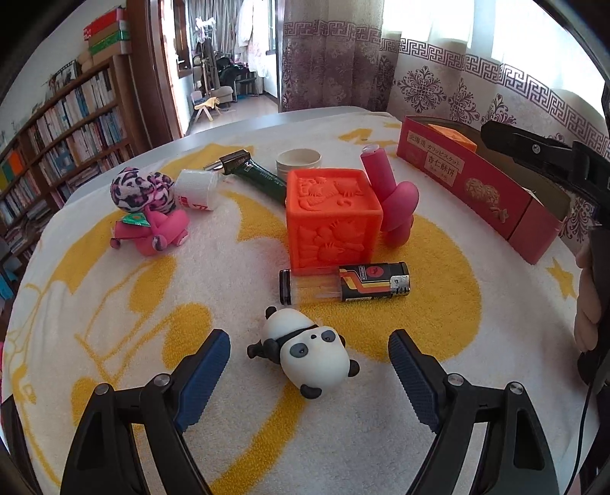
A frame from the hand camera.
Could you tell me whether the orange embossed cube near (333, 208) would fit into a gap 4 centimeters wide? no
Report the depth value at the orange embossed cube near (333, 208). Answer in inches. The depth is 5.0 inches.
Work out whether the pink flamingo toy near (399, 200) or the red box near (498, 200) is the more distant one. The red box, it's more distant.
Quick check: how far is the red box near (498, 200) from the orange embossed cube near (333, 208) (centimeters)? About 19.1 centimeters, straight-line.
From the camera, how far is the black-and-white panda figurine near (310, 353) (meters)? Maybe 0.096 meters.
